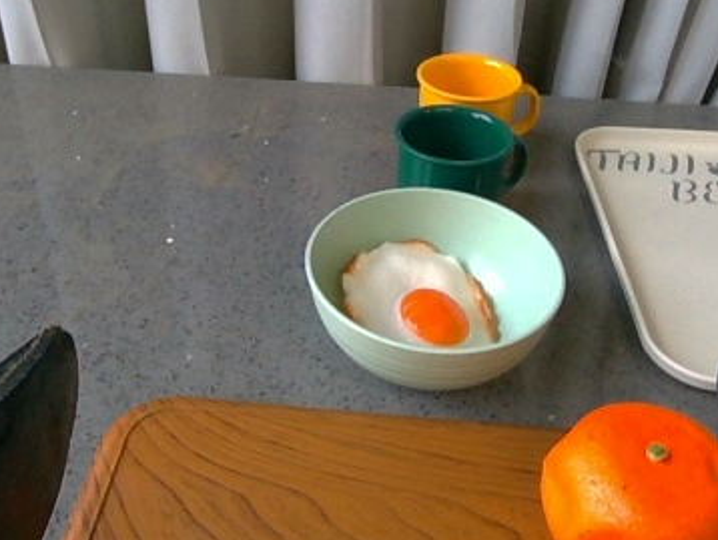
If I wanted my jaws lined up with the orange at (638,486), how far would I slide sideways (mm)? Leave out the unit. Use signs: + is right. -> +104
how far forward must the claw go to be level with the orange at (638,486)
I need it in mm. Leave out the unit. -> 113
The orange at (638,486) relative to the end effector axis, up/down, as seen from the wrist camera (mm)? Leave out the unit. Positive means up. -> -162
